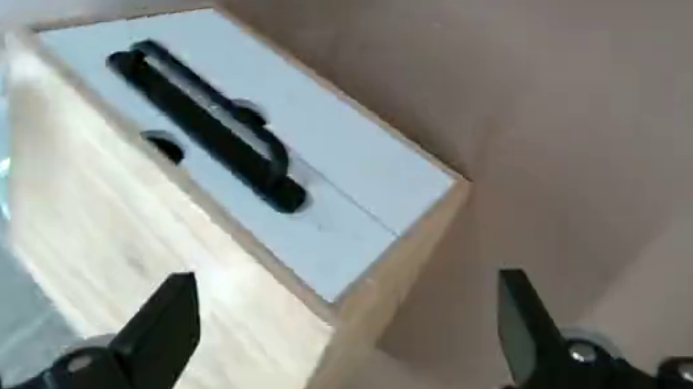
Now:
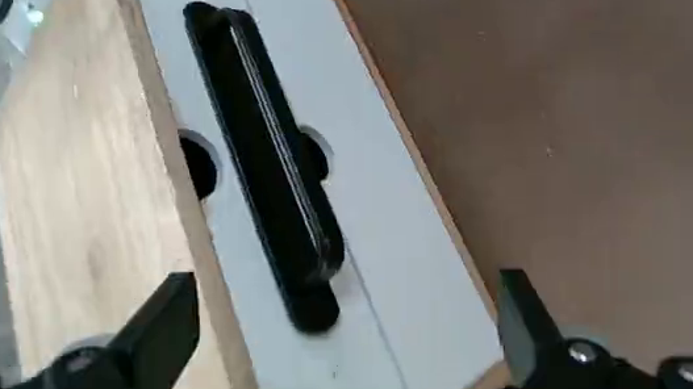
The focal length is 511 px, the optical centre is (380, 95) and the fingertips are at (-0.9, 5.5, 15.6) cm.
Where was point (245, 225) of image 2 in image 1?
[217, 169]
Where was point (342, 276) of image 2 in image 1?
[302, 174]
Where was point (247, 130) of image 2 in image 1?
[190, 114]
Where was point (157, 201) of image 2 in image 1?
[148, 181]
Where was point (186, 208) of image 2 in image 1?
[170, 173]
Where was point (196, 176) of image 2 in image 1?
[168, 152]
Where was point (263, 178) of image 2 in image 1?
[215, 136]
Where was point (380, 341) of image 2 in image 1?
[345, 199]
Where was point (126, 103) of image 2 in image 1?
[96, 135]
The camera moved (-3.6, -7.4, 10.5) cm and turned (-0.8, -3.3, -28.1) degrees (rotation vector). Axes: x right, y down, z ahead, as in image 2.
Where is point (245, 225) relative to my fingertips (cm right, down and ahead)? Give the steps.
Match in image 1: (217, 169)
Lens distortion: small
Without the rotation = (217, 169) rotated by (0.8, 3.3, 28.1) degrees = (234, 84)
Disparity in y = 84 - 225 = -141 px
Pixels from centre = 84 - 95 = -11 px
Depth = (focal length × move down - pixels from centre × move ahead) / disparity = (511 × (-7.4) - (-11) × 10.5) / (-141) = (-3781.4 - (-115.5)) / (-141) = -3665.9 / (-141) = 26.0 cm
Right of the camera = (x - centre x) × depth / focal length = (245 - 380) × 26.0 / 511 = -6.9 cm
Down from the camera = (y - centre y) × depth / focal length = (225 - 95) × 26.0 / 511 = 6.6 cm
Offset = (right, down, depth) - fingertips = (-6.9, 6.6, 26.0) - (-0.9, 5.5, 15.6) = (-6.0, 1.1, 10.4) cm
Between the fingers? no
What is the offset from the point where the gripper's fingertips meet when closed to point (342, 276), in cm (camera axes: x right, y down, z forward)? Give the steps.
Match in image 1: (302, 174)
Lens distortion: small
Without the rotation = (302, 174) rotated by (0.8, 3.3, 28.1) degrees = (305, 128)
Disparity in y = 128 - 276 = -148 px
Pixels from centre = 128 - 95 = 33 px
Depth = (focal length × move down - pixels from centre × move ahead) / disparity = (511 × (-7.4) - 33 × 10.5) / (-148) = (-3781.4 - 346.5) / (-148) = -4127.9 / (-148) = 27.9 cm
Right of the camera = (x - centre x) × depth / focal length = (342 - 380) × 27.9 / 511 = -2.1 cm
Down from the camera = (y - centre y) × depth / focal length = (276 - 95) × 27.9 / 511 = 9.9 cm
Offset = (right, down, depth) - fingertips = (-2.1, 9.9, 27.9) - (-0.9, 5.5, 15.6) = (-1.2, 4.4, 12.3) cm
Between the fingers? no
